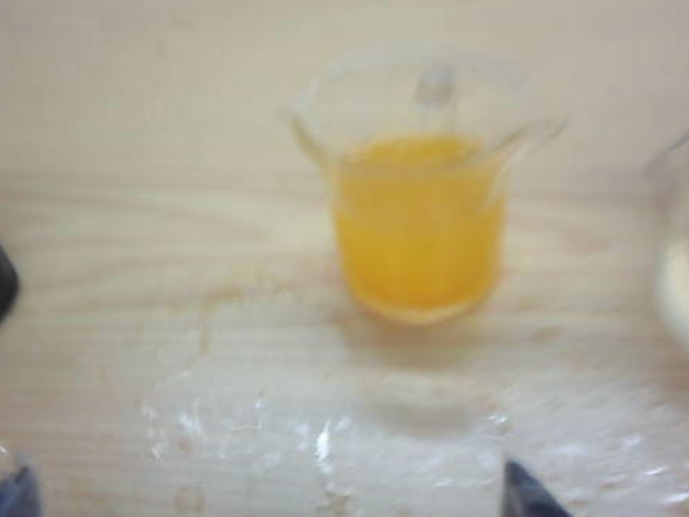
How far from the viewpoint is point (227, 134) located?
0.272 m

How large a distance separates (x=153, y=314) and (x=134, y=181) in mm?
77

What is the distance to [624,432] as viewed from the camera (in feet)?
0.517

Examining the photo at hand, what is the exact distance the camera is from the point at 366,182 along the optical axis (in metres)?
0.170

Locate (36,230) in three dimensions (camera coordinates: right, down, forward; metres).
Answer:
(-0.118, -0.011, 0.240)

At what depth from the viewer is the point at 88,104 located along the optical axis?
30.5 cm

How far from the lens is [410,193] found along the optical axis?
16.5 cm

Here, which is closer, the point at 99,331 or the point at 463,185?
the point at 463,185

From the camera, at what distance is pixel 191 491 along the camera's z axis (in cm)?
15.8

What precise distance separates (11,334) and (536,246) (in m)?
0.171

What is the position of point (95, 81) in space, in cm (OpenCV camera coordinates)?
(-12.9, -9.2, 32.2)

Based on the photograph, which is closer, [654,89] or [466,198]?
[466,198]

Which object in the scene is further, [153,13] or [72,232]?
[153,13]

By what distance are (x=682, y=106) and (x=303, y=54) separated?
17.2 centimetres

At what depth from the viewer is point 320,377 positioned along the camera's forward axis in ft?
0.585

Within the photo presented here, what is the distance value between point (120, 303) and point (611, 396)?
149 millimetres

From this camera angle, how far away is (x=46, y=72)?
0.335 meters
